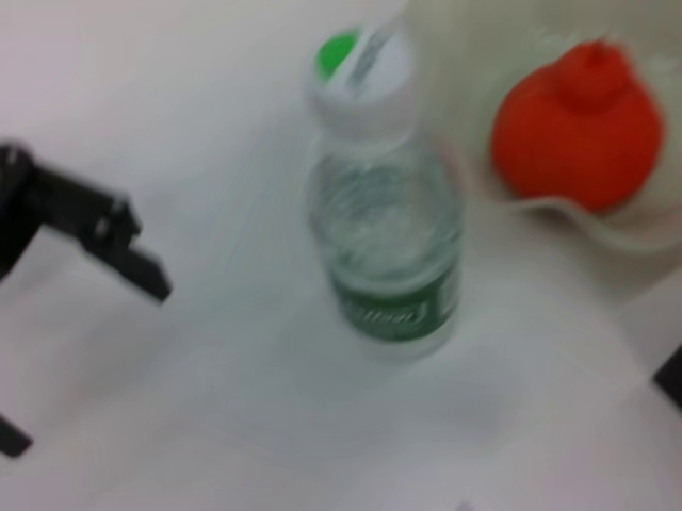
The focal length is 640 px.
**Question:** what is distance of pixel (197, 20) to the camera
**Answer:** 46.3 centimeters

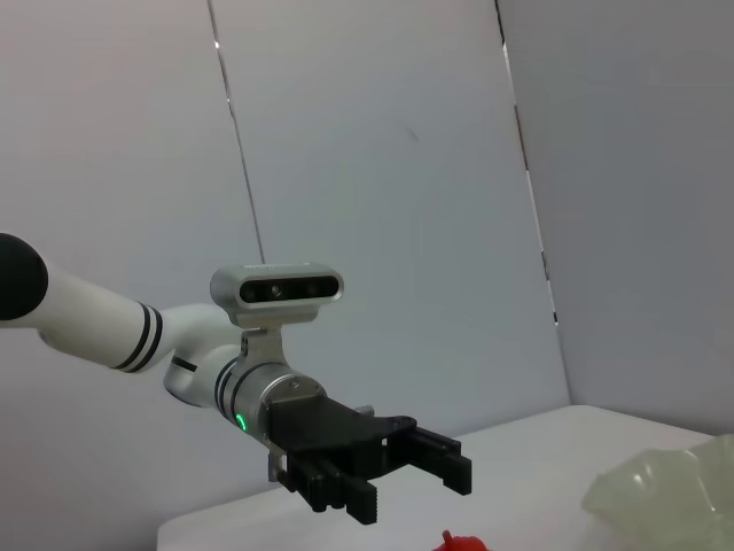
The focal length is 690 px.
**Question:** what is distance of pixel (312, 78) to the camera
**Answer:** 90.3 centimeters

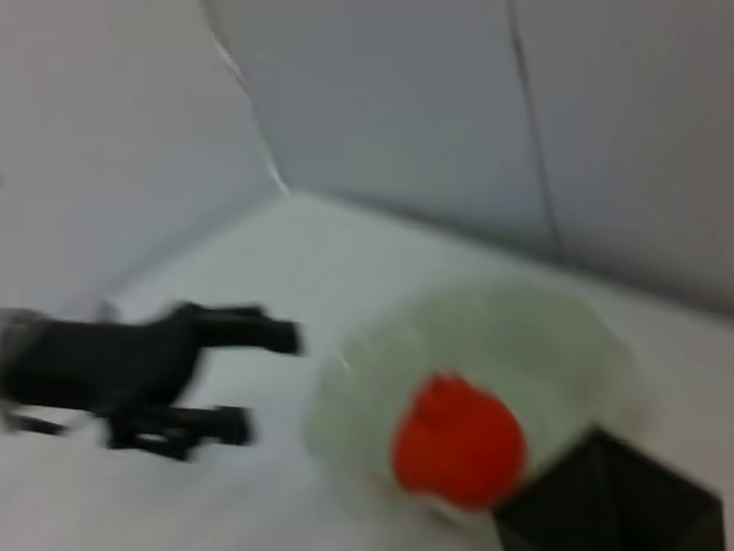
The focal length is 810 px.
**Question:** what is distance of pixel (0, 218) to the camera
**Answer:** 80.3 centimeters

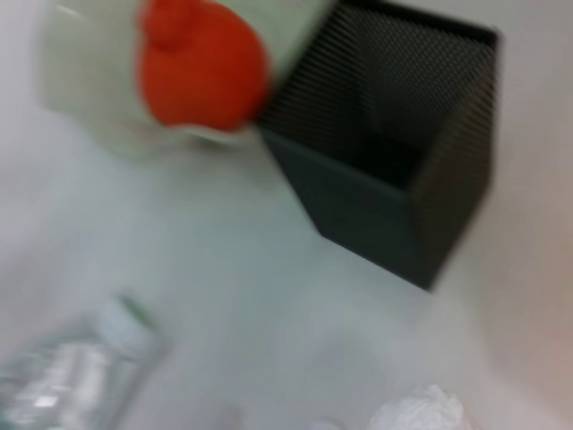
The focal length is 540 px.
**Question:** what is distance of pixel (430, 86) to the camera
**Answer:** 24.2 centimeters

